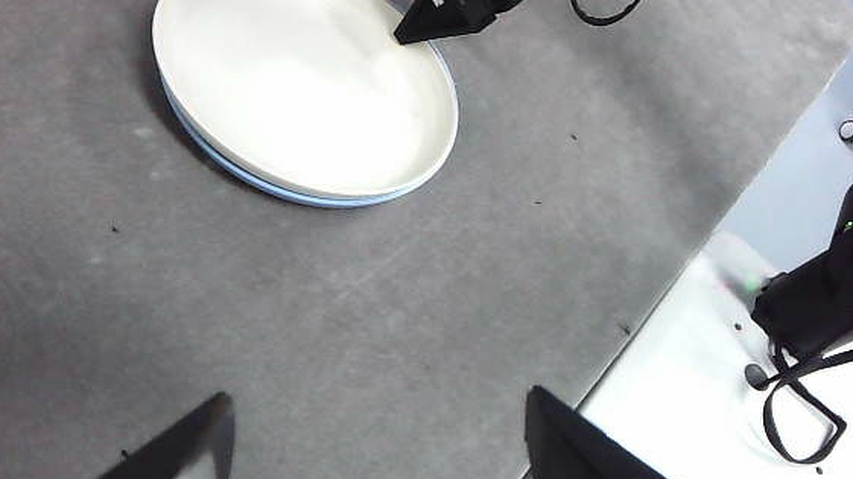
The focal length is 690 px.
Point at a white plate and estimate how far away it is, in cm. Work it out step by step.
Pixel: (297, 76)
Edges: (156, 9), (447, 155)
Apparent size = sqrt((447 - 156)**2 + (155 - 9)**2) = 326 px
True size ~ 20.5 cm
Distance from the camera = focal length * true size / apparent size = 690 * 20.5 / 326 = 43.4 cm
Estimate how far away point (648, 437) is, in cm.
43.6
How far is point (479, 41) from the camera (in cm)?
56.3
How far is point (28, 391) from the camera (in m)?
0.329
